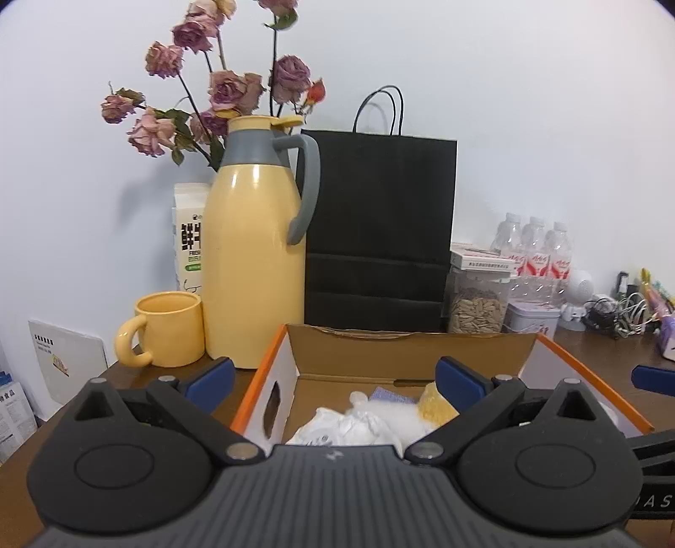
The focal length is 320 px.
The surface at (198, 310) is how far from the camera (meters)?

Looks like 0.376 m.

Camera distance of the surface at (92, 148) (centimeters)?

The surface at (92, 148) sits about 56.6 cm away.

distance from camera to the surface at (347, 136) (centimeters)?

Around 46.1 cm.

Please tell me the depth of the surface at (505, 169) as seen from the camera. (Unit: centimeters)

54.7 cm or so.

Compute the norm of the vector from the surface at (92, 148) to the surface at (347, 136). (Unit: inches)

Approximately 25.6 in.

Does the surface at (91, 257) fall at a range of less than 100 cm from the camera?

yes

